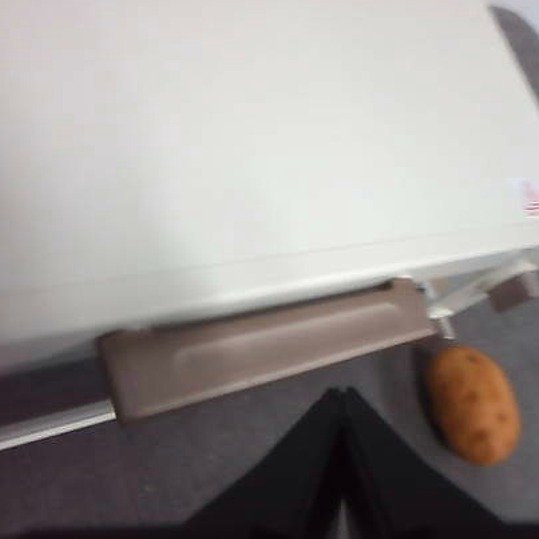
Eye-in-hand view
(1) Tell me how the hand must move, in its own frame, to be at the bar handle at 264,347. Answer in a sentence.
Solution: It's 0.027 m to the left, 0.022 m down and 0.084 m forward.
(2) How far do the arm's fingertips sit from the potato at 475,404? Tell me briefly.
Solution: The potato at 475,404 sits 0.346 m from the gripper's fingertips.
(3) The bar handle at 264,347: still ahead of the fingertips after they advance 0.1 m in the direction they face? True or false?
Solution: false
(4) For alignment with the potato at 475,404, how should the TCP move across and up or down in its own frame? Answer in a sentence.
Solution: Move the gripper 0.099 m to the right and 0.169 m down.
